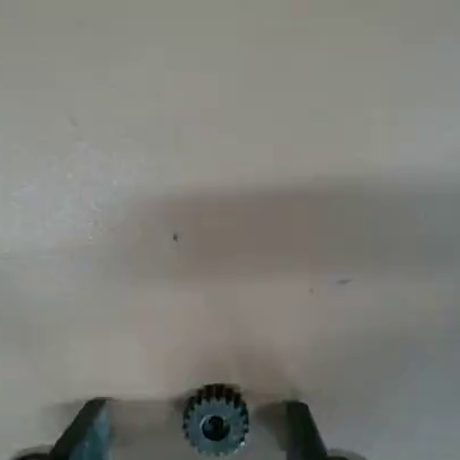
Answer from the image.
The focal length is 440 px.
the small dark toothed metal gear at (215, 421) horizontal offset from tool tip - 7 millimeters to the right
